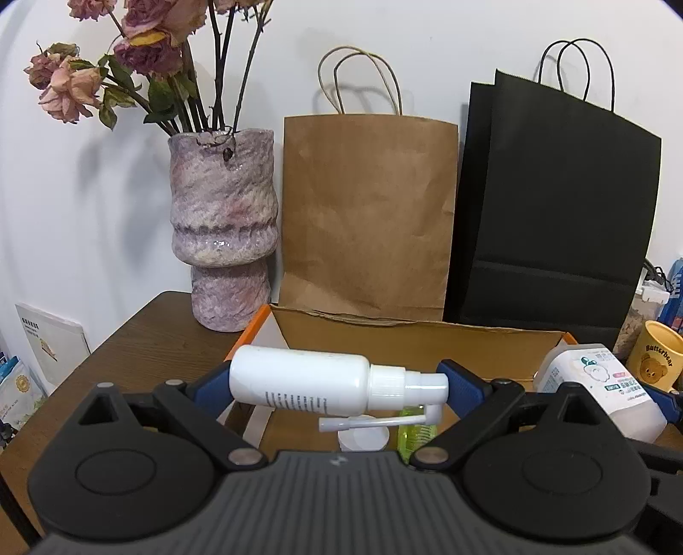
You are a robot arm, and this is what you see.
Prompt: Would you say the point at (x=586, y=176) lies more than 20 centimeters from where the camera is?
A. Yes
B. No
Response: A

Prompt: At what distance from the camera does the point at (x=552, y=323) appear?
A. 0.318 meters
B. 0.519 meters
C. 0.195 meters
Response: A

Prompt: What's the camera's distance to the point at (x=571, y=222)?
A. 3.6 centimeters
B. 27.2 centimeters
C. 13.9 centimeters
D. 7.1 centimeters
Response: B

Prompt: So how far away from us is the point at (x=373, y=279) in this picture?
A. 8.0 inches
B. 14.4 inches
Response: B

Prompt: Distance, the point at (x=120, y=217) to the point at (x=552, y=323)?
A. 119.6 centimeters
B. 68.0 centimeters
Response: B

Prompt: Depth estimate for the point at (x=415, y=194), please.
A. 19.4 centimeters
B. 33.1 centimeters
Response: B

